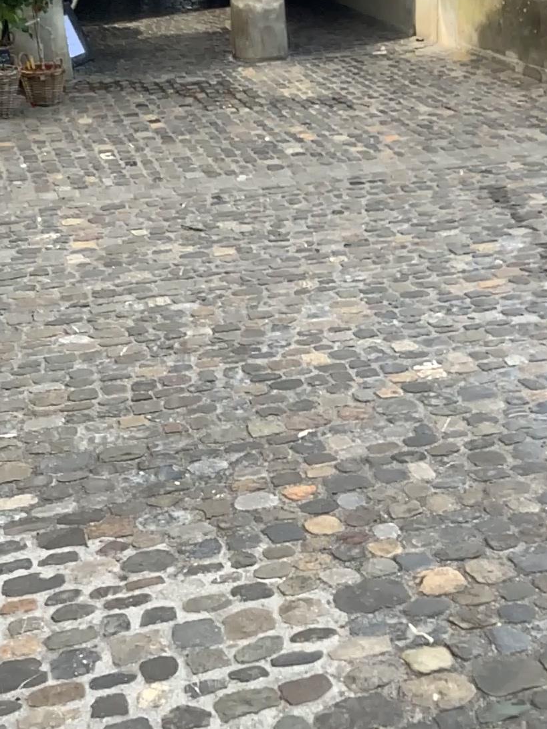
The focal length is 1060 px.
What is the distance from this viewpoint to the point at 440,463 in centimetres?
293

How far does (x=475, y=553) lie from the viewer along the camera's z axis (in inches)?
100

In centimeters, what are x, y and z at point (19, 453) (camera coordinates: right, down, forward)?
(-73, 25, 306)

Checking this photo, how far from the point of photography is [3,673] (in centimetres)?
220

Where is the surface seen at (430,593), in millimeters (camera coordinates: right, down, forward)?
(360, 526, 2407)

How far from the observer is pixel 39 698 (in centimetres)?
212

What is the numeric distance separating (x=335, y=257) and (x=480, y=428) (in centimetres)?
158

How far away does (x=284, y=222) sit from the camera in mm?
4941

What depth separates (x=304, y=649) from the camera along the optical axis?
7.37 feet

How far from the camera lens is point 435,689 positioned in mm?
2118

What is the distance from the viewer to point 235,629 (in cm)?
231

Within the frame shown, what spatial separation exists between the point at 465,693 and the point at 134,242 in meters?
3.06

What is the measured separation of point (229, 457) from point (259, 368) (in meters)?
0.60

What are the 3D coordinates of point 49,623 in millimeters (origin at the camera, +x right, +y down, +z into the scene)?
(-498, 575, 2348)

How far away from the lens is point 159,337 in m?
3.78
